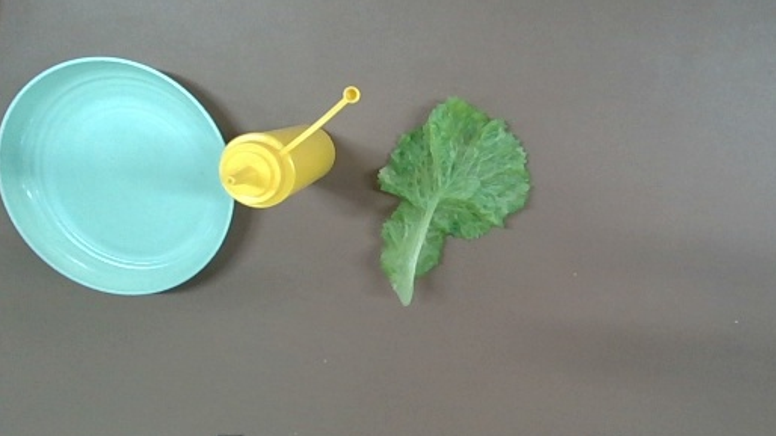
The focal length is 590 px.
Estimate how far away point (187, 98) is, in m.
0.47
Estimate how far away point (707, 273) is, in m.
0.52
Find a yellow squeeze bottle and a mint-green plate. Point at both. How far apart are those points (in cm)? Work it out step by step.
Yellow squeeze bottle: at (264, 166), depth: about 35.3 cm
Mint-green plate: at (113, 193), depth: about 50.5 cm
Gap across the image: about 18.4 cm
Depth gap = 50.5 - 35.3 = 15.2 cm
Distance = sqrt(gap across the image^2 + depth gap^2) = sqrt(18.4^2 + 15.2^2) = 23.9 cm
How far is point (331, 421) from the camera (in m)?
0.56
